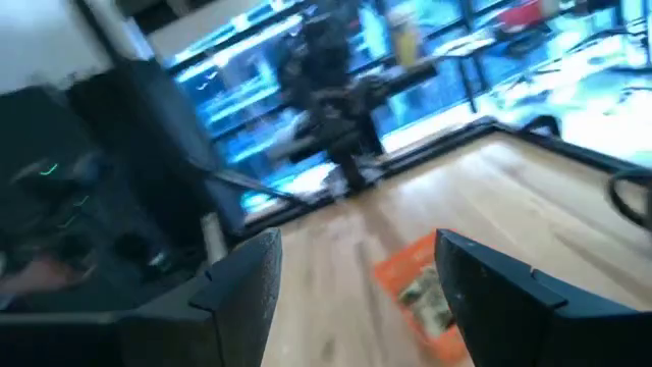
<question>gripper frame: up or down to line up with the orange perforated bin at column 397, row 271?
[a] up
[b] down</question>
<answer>b</answer>
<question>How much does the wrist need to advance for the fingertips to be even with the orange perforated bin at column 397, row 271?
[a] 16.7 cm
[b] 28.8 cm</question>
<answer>b</answer>
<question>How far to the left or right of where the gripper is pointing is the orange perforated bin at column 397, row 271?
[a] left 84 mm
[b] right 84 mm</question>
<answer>b</answer>
